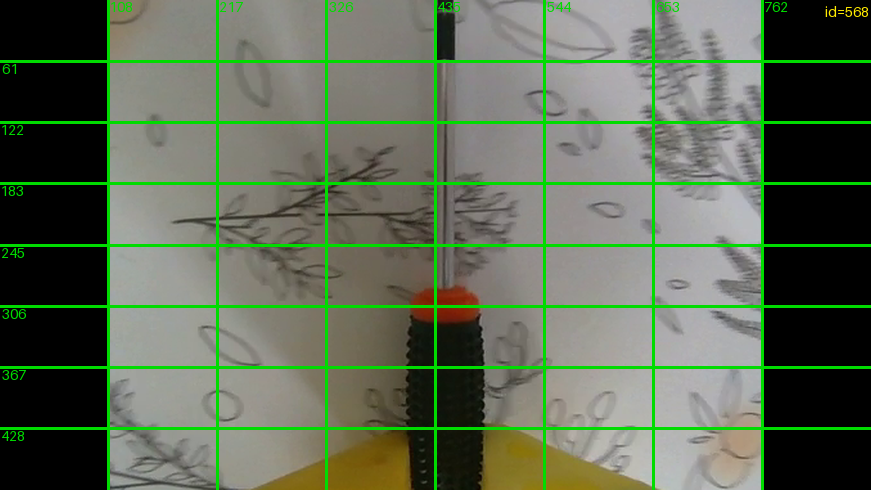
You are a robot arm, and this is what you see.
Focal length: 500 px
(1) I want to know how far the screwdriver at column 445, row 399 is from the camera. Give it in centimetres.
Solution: 8.1 cm
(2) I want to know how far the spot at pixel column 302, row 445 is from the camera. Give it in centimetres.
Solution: 9.0 cm
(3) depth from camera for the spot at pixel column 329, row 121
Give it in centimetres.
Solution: 8.2 cm
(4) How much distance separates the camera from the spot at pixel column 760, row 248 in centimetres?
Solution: 9.3 cm
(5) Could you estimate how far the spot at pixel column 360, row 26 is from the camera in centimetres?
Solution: 8.0 cm
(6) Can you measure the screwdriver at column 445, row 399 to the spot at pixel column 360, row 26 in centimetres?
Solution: 6.1 cm
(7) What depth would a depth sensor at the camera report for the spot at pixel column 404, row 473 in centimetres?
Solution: 7.2 cm
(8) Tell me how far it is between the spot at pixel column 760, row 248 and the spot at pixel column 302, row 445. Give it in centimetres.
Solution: 9.3 cm
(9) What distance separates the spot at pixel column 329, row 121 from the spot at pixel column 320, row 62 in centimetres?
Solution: 0.9 cm
